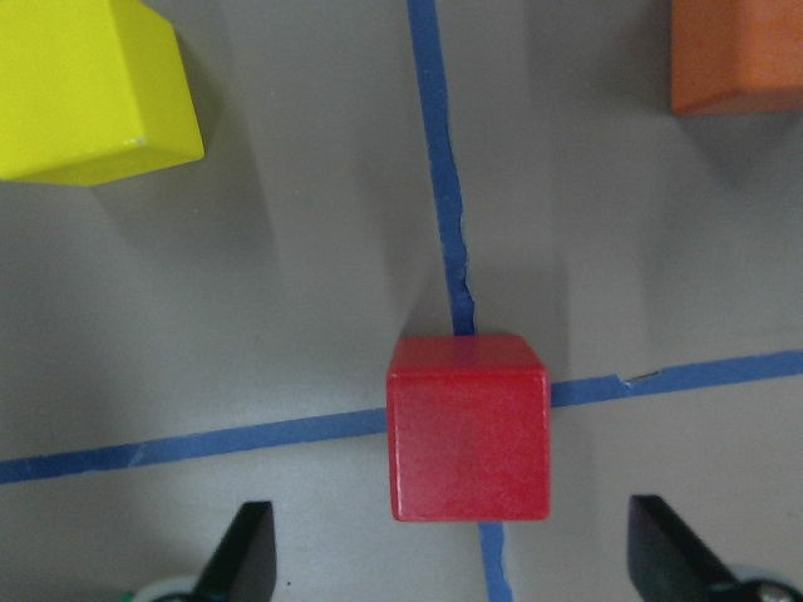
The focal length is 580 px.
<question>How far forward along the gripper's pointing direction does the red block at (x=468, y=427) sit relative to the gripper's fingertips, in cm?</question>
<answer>Approximately 1.7 cm</answer>
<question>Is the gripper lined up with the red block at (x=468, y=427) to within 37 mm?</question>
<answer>Yep</answer>
